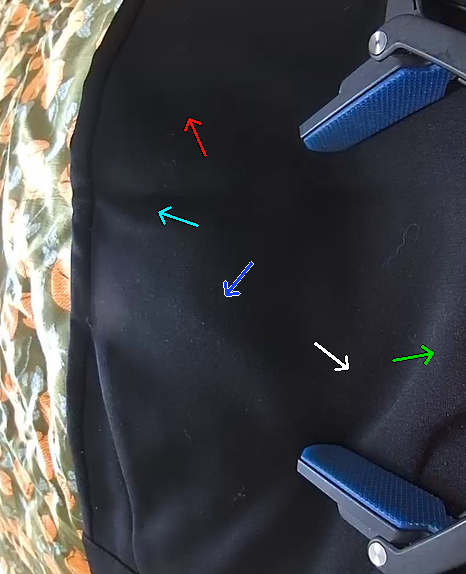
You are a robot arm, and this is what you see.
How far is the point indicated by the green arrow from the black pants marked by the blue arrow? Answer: roughly 67 millimetres
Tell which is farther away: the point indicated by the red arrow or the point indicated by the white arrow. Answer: the point indicated by the red arrow
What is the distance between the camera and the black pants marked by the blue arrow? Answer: roughly 114 millimetres
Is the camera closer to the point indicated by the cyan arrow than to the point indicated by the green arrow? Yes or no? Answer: no
